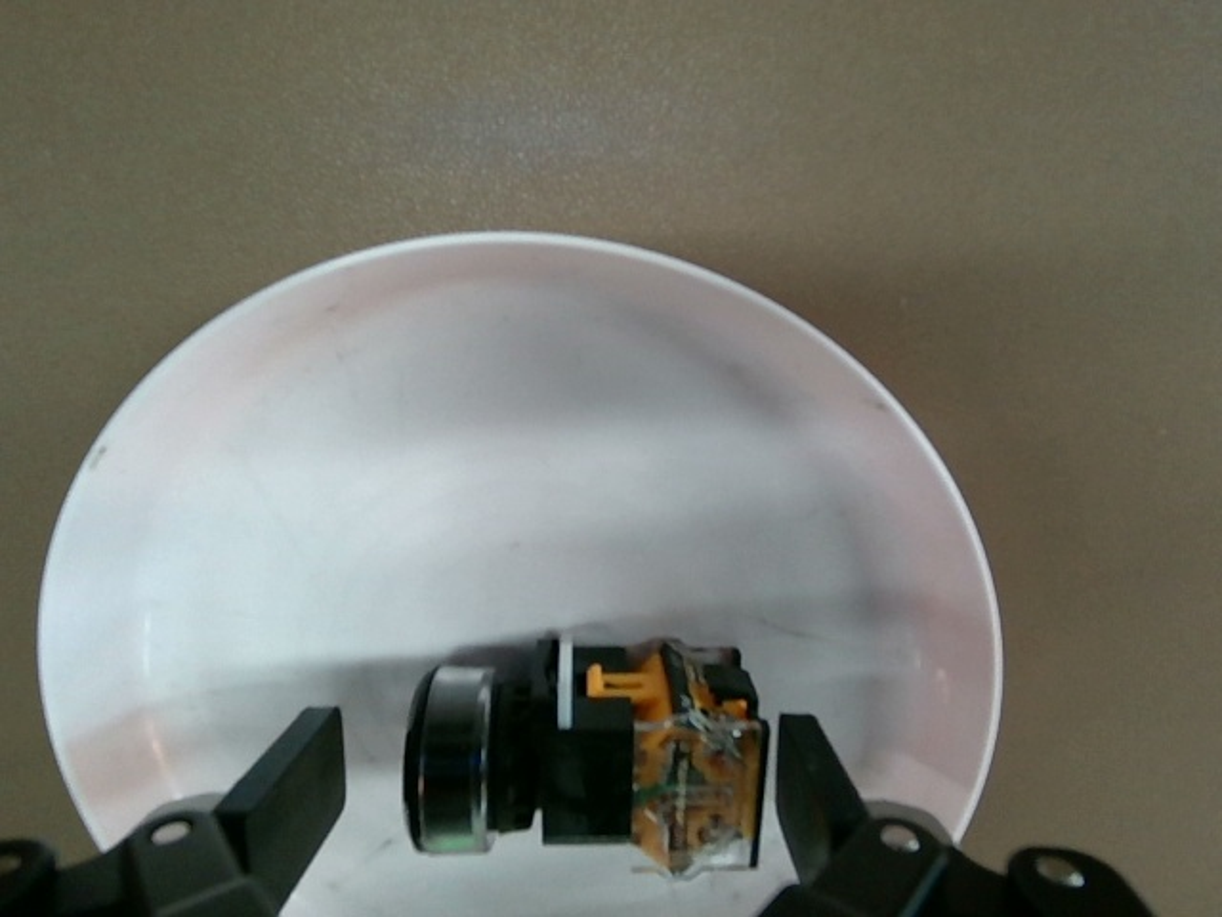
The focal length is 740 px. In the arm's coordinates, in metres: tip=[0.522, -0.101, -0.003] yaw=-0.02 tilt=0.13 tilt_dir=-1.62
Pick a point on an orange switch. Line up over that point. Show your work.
Orange switch: at (581, 749)
Where the gripper would land: (566, 730)
Error right in the image ≈ 0.005 m
Error up in the image ≈ 0.015 m, after correcting for the viewing angle (in raw pixels, the point is below the landing spot)
Image right, in the arm's axes = (cos(yaw), sin(yaw)) = (cos(-0.02), sin(-0.02)) = (1.000, -0.020)
Image up, in the arm's axes = (-sin(yaw), cos(yaw)) = (0.020, 1.000)
Move = error right × image right + error up × image up = 0.005 × (1.000, -0.020) + 0.015 × (0.020, 1.000) = (0.005, 0.015) m
New position = tip + move = (0.522, -0.101) + (0.005, 0.015) = (0.527, -0.086) m
Distance to move = √(0.005² + 0.015²) = 0.016 m
Lined up before the move (within 0.02 m)? 0.016 < 0.02, so yes
